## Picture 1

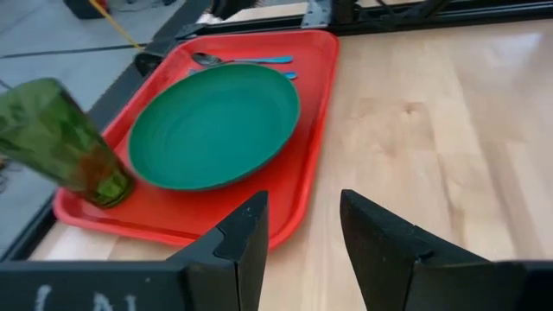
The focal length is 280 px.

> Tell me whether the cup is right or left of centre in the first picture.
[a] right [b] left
[b]
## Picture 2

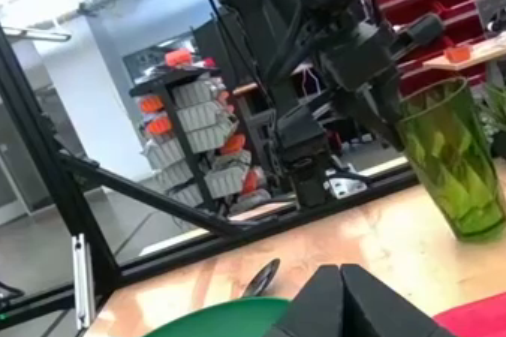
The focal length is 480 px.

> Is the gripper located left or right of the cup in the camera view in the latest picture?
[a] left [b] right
[a]
